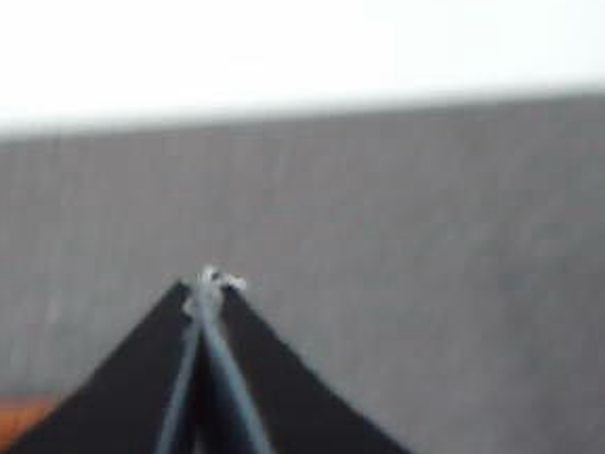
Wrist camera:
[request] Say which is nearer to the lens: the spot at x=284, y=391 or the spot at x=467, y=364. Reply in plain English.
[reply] Weighing the spot at x=284, y=391 against the spot at x=467, y=364 for camera distance, the nearer is the spot at x=284, y=391.
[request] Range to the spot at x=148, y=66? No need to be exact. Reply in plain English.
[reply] The distance between the lens and the spot at x=148, y=66 is 75cm.
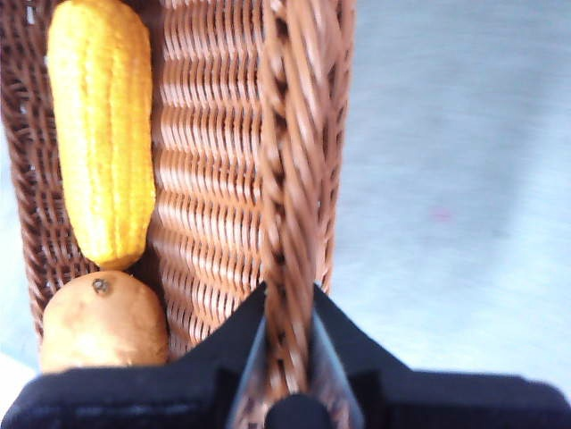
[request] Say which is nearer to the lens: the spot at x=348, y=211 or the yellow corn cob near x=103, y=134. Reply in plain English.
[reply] Weighing the spot at x=348, y=211 against the yellow corn cob near x=103, y=134 for camera distance, the nearer is the yellow corn cob near x=103, y=134.
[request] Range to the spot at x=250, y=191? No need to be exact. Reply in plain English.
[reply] The distance between the lens and the spot at x=250, y=191 is 17cm.
